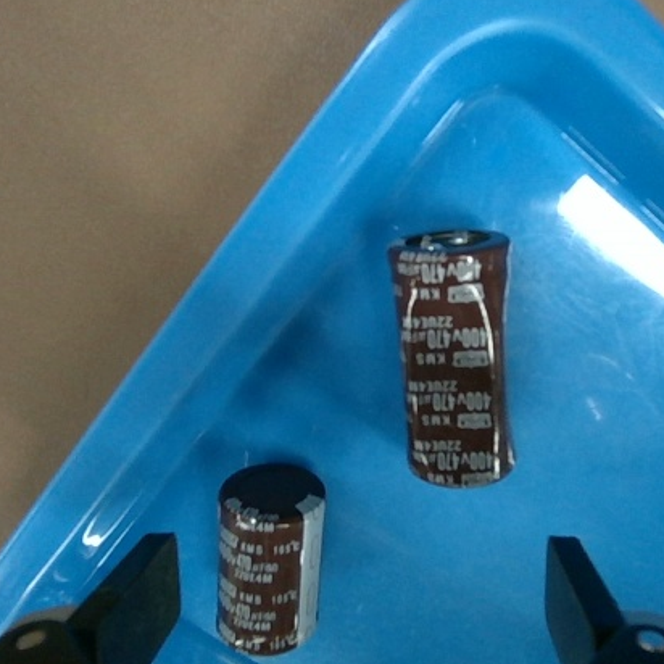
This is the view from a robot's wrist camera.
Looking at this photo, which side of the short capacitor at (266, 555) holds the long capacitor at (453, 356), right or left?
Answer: right
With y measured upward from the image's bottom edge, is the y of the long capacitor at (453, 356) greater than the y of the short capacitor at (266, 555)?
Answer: yes
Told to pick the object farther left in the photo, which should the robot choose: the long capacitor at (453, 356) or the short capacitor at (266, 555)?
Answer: the short capacitor
